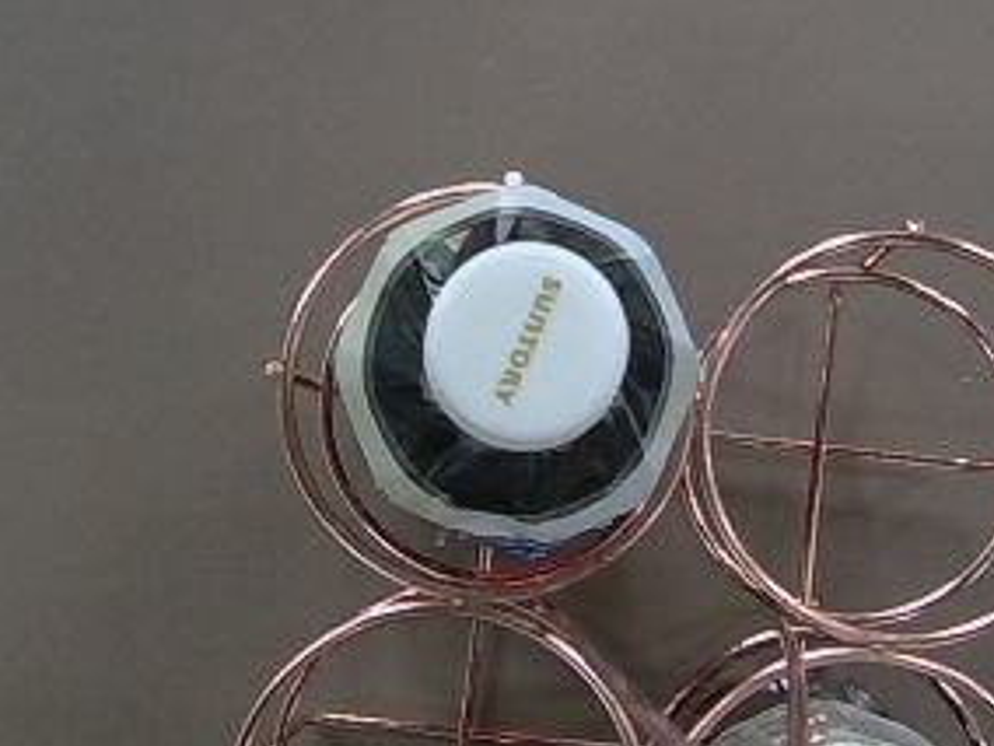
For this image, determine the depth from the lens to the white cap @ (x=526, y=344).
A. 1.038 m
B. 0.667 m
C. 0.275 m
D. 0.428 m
C
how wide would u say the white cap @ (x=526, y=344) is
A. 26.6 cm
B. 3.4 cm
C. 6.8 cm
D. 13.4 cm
B
